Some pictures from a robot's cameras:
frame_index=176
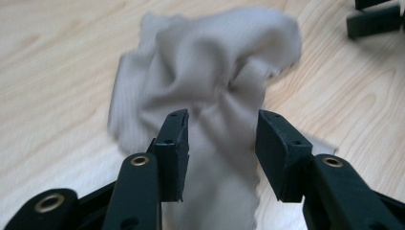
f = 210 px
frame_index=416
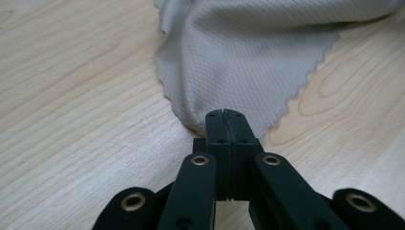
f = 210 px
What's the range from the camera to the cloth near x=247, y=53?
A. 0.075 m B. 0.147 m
B
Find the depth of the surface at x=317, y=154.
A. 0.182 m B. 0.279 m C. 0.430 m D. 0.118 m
D
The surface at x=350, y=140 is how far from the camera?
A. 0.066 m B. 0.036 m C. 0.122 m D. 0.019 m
C
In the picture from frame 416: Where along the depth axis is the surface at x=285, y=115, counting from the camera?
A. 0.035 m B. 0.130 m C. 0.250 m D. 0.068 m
B
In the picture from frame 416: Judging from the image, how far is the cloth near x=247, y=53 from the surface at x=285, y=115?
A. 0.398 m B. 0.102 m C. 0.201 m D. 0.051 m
D
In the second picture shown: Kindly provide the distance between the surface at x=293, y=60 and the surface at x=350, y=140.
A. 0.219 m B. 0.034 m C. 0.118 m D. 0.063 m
D
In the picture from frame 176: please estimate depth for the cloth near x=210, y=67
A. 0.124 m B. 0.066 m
A
